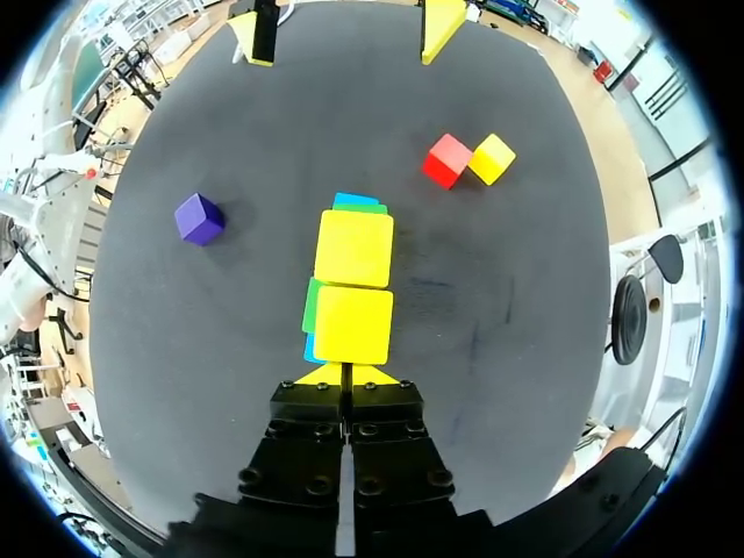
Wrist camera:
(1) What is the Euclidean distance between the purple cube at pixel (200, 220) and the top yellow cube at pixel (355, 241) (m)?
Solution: They're about 0.146 meters apart.
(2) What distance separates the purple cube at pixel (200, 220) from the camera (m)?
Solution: I'd estimate 0.164 meters.
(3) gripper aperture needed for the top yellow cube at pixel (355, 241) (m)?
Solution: I'd put it at 0.027 meters.
